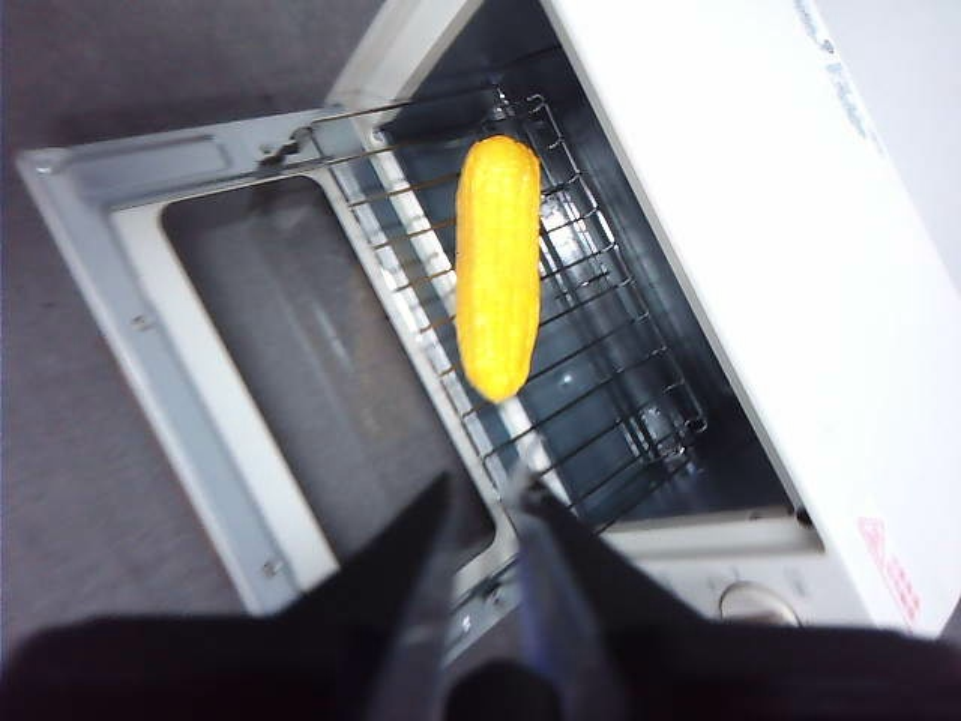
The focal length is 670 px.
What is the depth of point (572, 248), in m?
0.462
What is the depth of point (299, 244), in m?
0.389
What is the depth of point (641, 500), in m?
0.445
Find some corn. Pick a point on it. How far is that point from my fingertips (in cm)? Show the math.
Where the fingertips would meet: pixel (491, 488), depth ≈ 13.4 cm
Corn: pixel (499, 188), depth ≈ 32.5 cm
Ahead = object depth − fingertip depth = 32.5 − 13.4 = 19.1 cm
Right of the fingertips ≈ 0.3 cm
Down from the fingertips ≈ -10.7 cm
Straight-line distance = √(ahead² + right² + down²) = √(19.1² + 0.3² + (-10.7)²) = 21.9 cm
